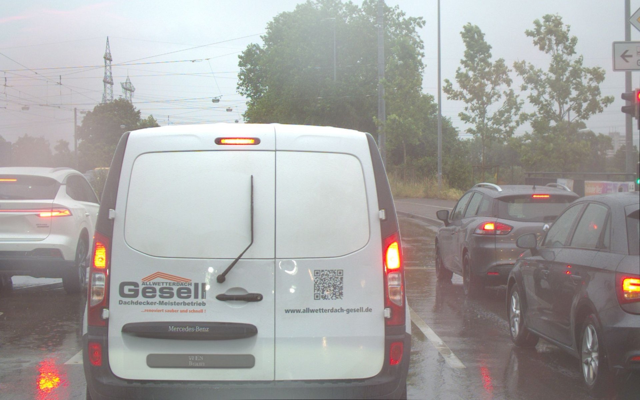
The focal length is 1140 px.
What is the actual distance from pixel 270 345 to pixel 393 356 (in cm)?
62

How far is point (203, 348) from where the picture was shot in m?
5.73

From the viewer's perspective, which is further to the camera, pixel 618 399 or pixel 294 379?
pixel 618 399

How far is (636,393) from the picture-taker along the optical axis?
24.0 feet

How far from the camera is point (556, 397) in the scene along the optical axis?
7861 mm

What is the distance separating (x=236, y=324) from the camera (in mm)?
5740

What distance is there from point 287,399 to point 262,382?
154 millimetres

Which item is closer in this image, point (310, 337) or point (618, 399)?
point (310, 337)

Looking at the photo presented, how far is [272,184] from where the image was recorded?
19.0 ft

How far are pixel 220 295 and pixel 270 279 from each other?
0.27m

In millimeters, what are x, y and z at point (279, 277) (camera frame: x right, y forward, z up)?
(-196, 5782, -411)

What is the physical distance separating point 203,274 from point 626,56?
18737 mm

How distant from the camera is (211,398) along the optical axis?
5.70 meters

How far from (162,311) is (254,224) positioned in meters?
0.63

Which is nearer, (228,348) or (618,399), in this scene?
(228,348)

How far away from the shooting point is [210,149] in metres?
5.85

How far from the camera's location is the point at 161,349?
5.74 m

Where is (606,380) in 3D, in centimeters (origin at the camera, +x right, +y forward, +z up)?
(195, 772, -124)

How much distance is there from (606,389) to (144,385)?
3156 mm

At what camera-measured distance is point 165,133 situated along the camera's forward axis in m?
5.78

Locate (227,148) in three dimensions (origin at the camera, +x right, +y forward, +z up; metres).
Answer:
(-0.46, 5.82, 0.24)
